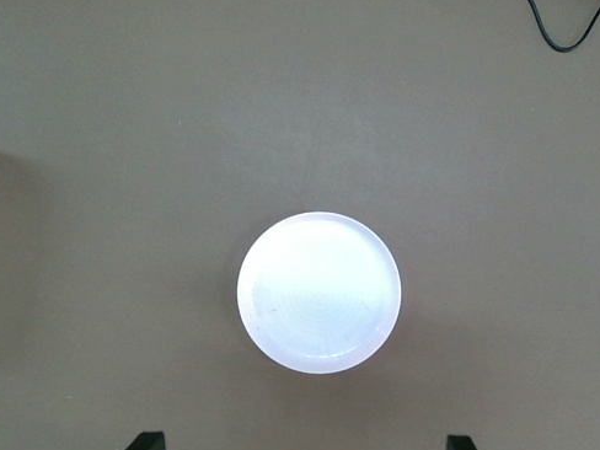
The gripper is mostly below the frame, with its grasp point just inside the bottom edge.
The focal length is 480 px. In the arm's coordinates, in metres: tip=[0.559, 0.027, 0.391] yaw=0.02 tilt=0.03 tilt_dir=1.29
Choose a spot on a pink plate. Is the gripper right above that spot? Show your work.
Pink plate: pixel (317, 293)
Spot straight below the gripper: (327, 295)
Error right in the image: about -0.011 m
Error up in the image: about 0.002 m
Image right, in the arm's axes = (cos(yaw), sin(yaw)) = (cos(0.02), sin(0.02)) = (1.000, 0.020)
Image up, in the arm's axes = (-sin(yaw), cos(yaw)) = (-0.020, 1.000)
Move = error right * image right + error up * image up = -0.011 * (1.000, 0.020) + 0.002 * (-0.020, 1.000) = (-0.011, 0.002) m
New position = tip + move = (0.559, 0.027) + (-0.011, 0.002) = (0.548, 0.029) m
Length of the move = sqrt((-0.011)^2 + 0.002^2) = 0.011 m
Lined up (within 0.02 m)? 0.011 < 0.02, so yes
